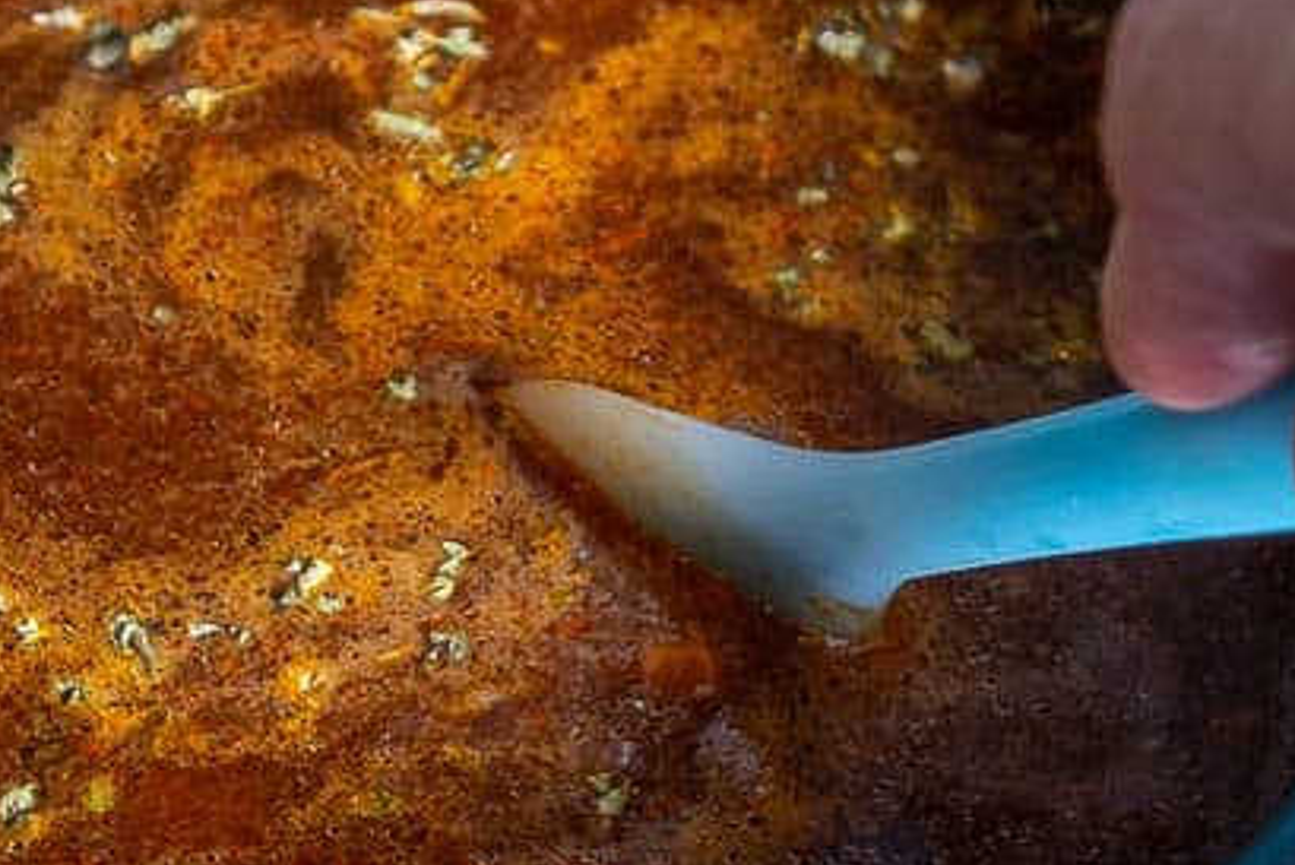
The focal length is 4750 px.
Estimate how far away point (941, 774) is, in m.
0.522
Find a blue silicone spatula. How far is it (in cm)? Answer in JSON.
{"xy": [926, 489], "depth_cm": 49.4}
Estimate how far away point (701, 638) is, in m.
0.530
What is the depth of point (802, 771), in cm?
52.1
